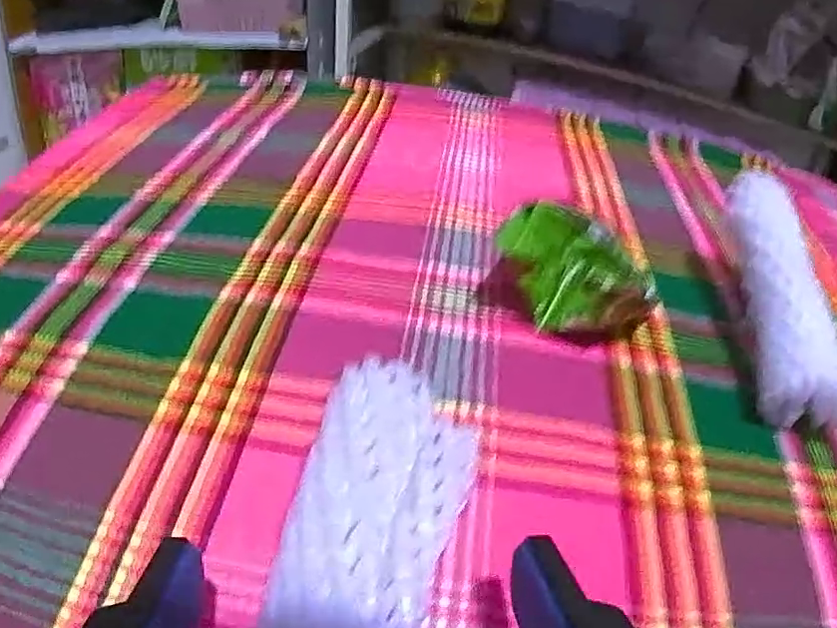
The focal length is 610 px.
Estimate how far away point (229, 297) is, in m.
0.224
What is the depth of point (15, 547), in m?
0.144
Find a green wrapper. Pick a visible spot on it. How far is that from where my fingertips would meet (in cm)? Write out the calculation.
Where the fingertips would meet: at (360, 546), depth ≈ 13.1 cm
Green wrapper: at (570, 263), depth ≈ 20.8 cm
Ahead = object depth - fingertip depth = 20.8 - 13.1 = 7.7 cm
Right of the fingertips ≈ 7.5 cm
Down from the fingertips ≈ -7.9 cm
Distance = √(ahead² + right² + down²) = √(7.7² + 7.5² + (-7.9)²) = 13.3 cm
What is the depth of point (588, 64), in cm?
99.0
